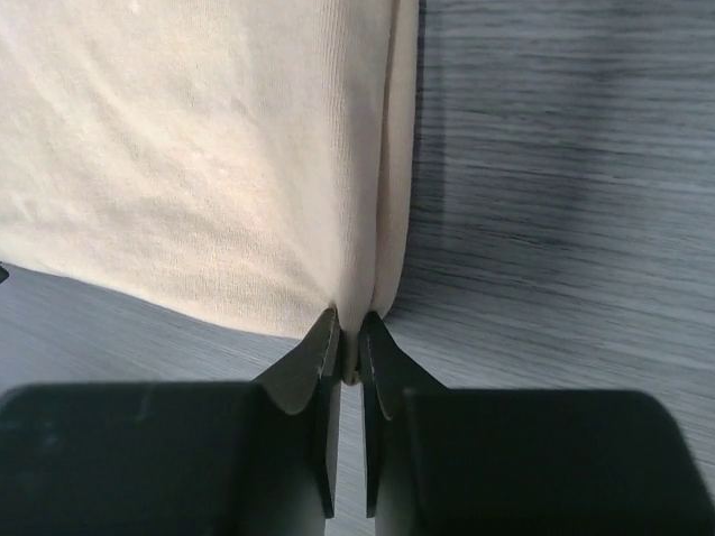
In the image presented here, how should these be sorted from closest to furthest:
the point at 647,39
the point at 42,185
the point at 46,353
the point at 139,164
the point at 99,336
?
1. the point at 647,39
2. the point at 139,164
3. the point at 42,185
4. the point at 99,336
5. the point at 46,353

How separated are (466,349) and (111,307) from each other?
20.0 centimetres

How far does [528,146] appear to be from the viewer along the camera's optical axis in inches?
4.09

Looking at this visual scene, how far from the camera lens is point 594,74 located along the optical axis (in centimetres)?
9.1

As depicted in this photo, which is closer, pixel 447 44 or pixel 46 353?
pixel 447 44

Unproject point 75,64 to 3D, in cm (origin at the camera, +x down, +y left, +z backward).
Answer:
(-7.1, 9.8, -15.2)

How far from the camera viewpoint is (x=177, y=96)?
13.7cm

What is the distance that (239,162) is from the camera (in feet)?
0.454

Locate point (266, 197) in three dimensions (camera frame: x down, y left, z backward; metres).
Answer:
(-0.022, 0.029, -0.140)

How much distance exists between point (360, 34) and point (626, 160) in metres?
0.066

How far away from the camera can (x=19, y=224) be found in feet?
0.696

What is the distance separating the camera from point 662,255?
101 mm

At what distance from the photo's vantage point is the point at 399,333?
151mm

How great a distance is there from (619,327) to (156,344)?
0.218 m

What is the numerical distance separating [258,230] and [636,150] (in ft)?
0.354

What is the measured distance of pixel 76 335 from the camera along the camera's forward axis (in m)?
0.285

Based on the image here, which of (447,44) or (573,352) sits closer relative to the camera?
(447,44)

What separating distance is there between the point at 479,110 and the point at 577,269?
0.155 feet

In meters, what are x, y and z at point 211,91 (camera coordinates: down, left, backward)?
(-0.053, 0.044, -0.131)

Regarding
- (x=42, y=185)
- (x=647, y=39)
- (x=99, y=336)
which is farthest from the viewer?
(x=99, y=336)

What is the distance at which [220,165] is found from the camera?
14.2 centimetres

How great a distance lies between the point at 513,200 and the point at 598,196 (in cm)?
1.9

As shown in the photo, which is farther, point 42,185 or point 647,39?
point 42,185
